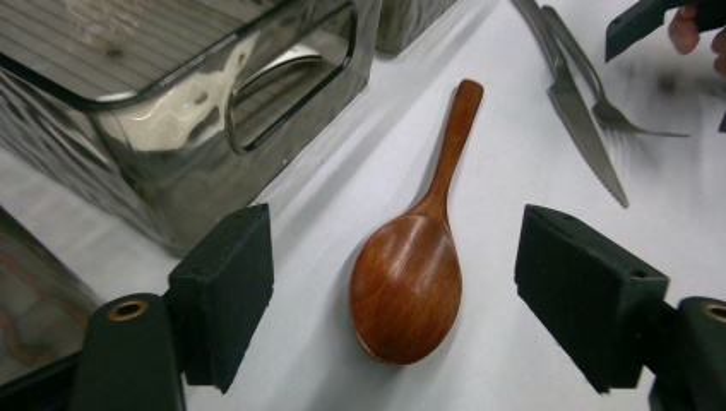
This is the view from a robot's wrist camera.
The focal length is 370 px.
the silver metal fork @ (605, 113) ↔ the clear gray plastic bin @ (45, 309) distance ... 12 inches
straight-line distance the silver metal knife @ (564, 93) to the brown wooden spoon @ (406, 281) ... 8 inches
